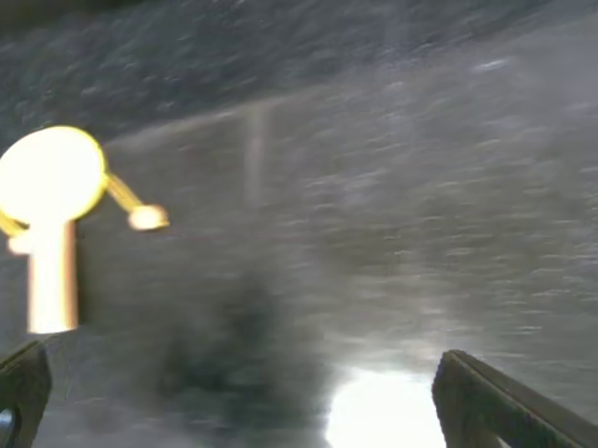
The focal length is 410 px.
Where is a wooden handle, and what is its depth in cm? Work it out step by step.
Pixel: (51, 234)
Edge pixels: (53, 220), (53, 332)
Apparent size = 332 − 220 = 112 px
True size ≈ 5.1 cm
Distance = focal length × true size ÷ apparent size = 410 × 5.1 ÷ 112 = 18.7 cm
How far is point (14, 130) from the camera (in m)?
0.216
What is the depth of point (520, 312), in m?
0.193
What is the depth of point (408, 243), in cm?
20.1
